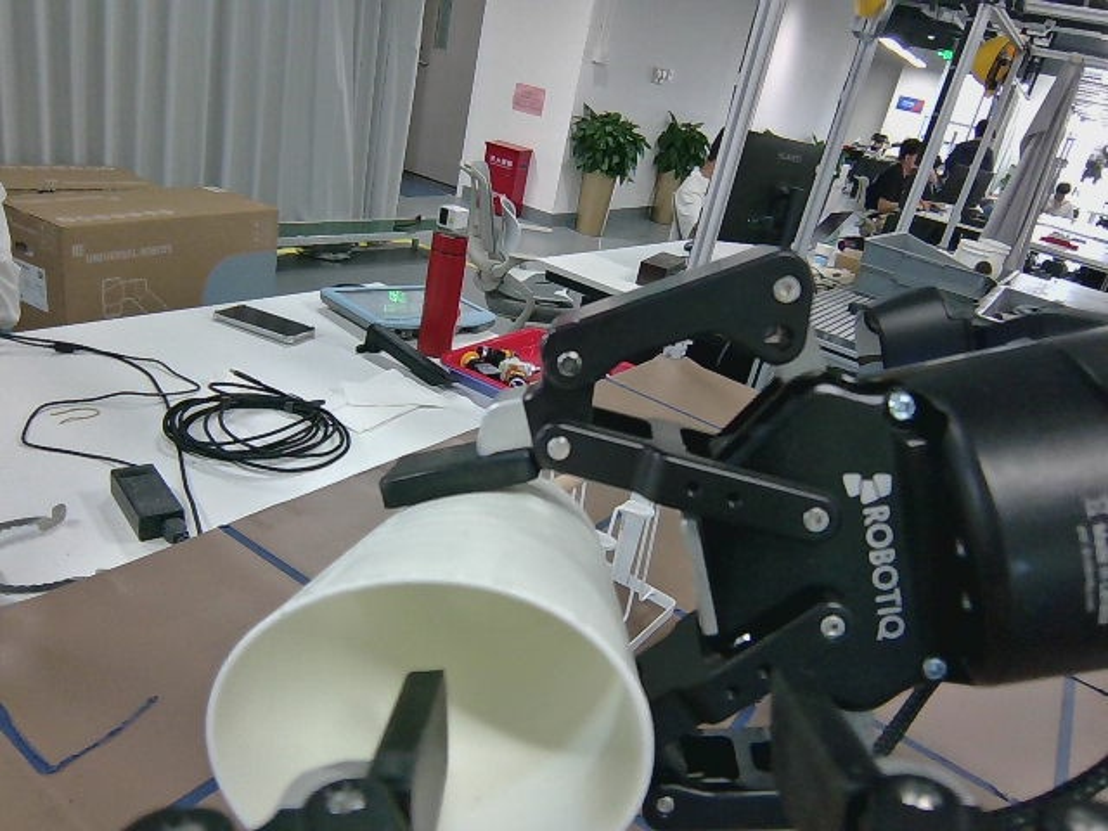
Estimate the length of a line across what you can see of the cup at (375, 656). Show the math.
True size: about 7.5 cm
Endpoints: (231, 656), (631, 656)
Size in the image = 631 - 231 = 400 px
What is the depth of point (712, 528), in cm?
18.1
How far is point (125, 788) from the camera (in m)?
0.50
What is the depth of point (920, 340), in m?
0.24
